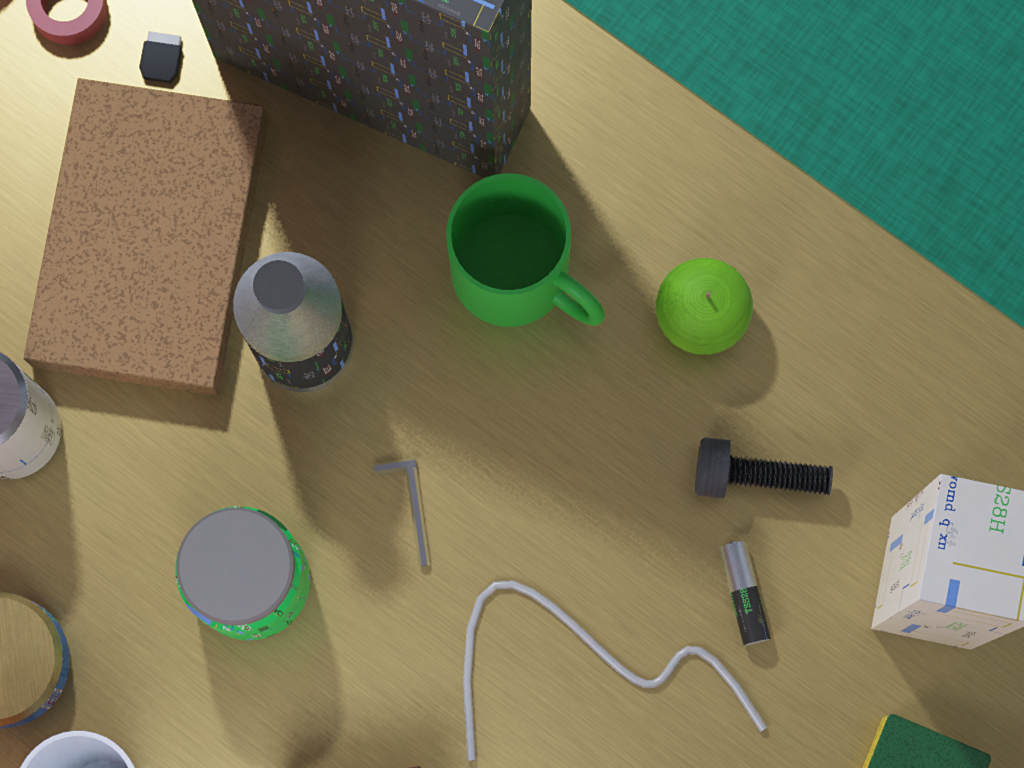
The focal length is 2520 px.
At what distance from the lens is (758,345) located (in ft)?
5.43

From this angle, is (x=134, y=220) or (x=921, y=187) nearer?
(x=134, y=220)

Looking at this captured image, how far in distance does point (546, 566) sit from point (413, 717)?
0.425ft

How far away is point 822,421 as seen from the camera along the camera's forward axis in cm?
164.7

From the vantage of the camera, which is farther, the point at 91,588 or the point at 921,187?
the point at 921,187

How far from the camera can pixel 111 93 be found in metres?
1.66

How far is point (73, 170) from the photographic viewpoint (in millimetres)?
1646

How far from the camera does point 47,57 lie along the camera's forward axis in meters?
1.69

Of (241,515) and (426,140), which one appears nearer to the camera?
(241,515)

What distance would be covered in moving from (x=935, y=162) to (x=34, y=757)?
1.13 meters

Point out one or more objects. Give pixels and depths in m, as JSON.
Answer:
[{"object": "jar", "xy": [242, 573], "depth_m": 1.536}, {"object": "battery", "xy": [744, 592], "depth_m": 1.608}]

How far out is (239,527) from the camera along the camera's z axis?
1541 mm

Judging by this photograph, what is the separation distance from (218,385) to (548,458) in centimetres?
22.1

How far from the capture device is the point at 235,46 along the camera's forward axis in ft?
5.37

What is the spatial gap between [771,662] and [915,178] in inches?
31.51

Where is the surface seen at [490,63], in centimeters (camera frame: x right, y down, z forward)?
(-1.2, -18.1, 141.9)

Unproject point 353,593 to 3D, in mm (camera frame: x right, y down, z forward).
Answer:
(-103, 136, 1628)

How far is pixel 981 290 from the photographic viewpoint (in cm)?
228.1
